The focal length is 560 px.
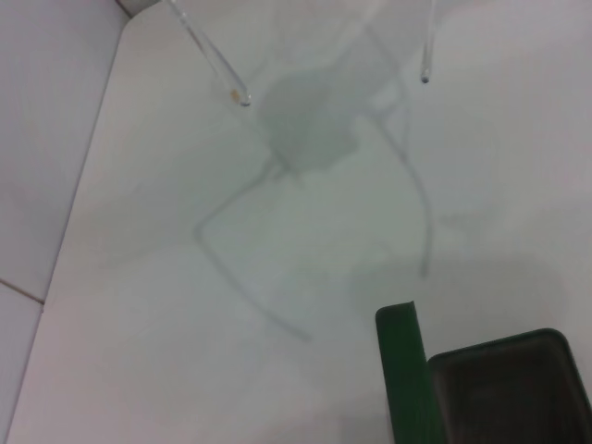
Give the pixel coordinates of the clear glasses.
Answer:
(217, 64)

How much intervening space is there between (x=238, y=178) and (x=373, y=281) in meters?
0.153

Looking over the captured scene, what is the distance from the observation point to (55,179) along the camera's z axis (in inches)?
19.73

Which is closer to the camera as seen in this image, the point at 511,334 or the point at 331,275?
the point at 511,334

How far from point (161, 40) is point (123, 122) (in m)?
0.112

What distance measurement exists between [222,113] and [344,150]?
140mm

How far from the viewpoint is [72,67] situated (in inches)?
22.08

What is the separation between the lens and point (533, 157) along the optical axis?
1.032 ft

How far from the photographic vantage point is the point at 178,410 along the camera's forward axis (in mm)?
343

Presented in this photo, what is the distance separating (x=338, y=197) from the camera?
0.369 m

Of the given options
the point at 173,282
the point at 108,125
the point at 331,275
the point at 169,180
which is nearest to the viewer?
the point at 331,275

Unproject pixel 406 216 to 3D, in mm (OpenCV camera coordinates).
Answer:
(69, -4, 335)

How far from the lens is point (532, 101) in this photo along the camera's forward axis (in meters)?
0.334

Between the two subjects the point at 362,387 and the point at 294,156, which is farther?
the point at 294,156

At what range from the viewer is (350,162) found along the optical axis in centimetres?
38.0

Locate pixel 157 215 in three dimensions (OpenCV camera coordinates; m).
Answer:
(-0.106, -0.006, 0.452)

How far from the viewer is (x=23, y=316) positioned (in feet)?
1.436

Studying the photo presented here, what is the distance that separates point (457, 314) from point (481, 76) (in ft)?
0.537
